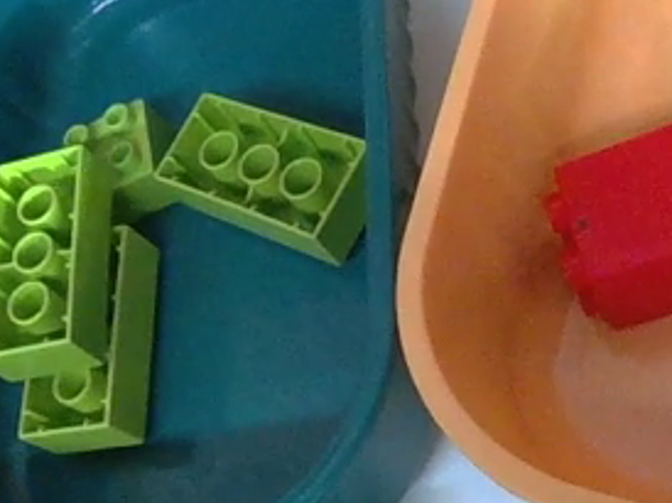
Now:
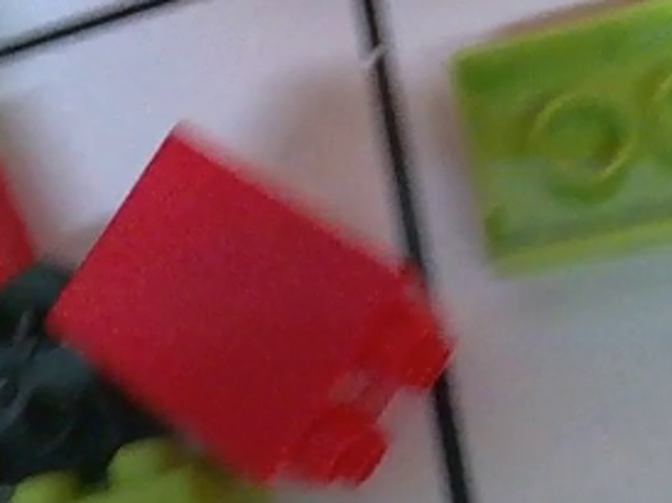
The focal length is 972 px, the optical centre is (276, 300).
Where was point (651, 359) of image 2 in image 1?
out of view
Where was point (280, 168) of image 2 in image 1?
out of view
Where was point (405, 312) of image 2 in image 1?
out of view
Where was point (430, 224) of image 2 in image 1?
out of view
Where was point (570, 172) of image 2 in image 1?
out of view
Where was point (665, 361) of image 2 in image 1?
out of view
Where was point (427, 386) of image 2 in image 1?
out of view
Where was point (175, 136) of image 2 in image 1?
out of view
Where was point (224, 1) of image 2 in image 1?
out of view
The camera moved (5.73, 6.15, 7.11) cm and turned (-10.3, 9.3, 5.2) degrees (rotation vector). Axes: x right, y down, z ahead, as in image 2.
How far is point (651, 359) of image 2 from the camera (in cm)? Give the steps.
Same point in image 1: out of view, so can't triangulate
Depth by eye: about 13.4 cm
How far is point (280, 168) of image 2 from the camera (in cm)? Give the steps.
Same point in image 1: out of view, so can't triangulate
Depth by eye: about 15.8 cm
